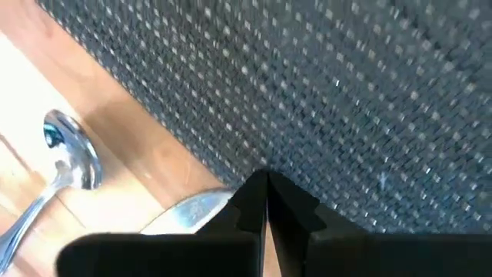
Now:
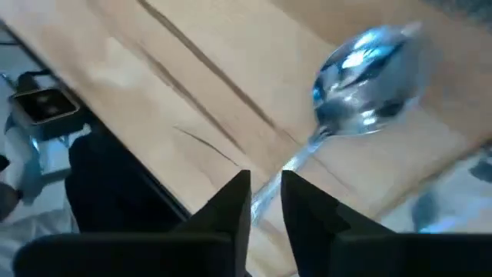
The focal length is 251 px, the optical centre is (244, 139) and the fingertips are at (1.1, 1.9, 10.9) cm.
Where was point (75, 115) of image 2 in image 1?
out of view
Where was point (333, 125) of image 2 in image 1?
[66, 175]
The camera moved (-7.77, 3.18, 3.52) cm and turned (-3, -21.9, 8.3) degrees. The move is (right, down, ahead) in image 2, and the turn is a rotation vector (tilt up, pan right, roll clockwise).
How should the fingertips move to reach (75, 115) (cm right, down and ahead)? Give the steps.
Same point in image 1: out of view, so can't triangulate
Depth ≈ 25.0 cm
Right of the camera ≈ -17.0 cm
Down from the camera ≈ -2.4 cm
From the fingertips = (right, down, depth) - fingertips = (-17.0, -2.4, 25.0) - (1.1, 1.9, 10.9) = (-18.1, -4.3, 14.1) cm
Between the fingers? no
